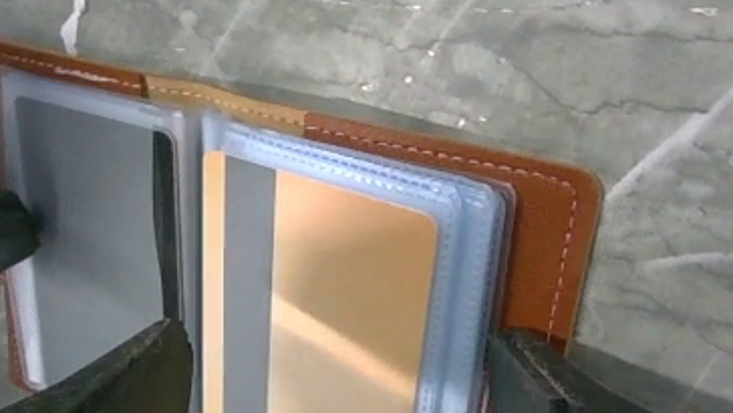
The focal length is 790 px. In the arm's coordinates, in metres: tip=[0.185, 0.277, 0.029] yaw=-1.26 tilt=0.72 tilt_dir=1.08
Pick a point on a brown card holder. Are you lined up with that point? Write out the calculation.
Brown card holder: pixel (558, 196)
Going straight down, the gripper lands at: (379, 311)
Offset right in the image ≈ 0.031 m
Offset up in the image ≈ 0.027 m
Image right, in the arm's axes = (cos(yaw), sin(yaw)) = (cos(-1.26), sin(-1.26)) = (0.306, -0.952)
Image up, in the arm's axes = (-sin(yaw), cos(yaw)) = (0.952, 0.306)
Move = offset right · image right + offset up · image up = 0.031 · (0.306, -0.952) + 0.027 · (0.952, 0.306) = (0.035, -0.021) m
Goal = tip + move = (0.185, 0.277) + (0.035, -0.021) = (0.220, 0.256) m
Distance to move = √(0.035² + (-0.021)²) = 0.041 m
Lined up (within 0.02 m)? 0.041 ≥ 0.02, so no
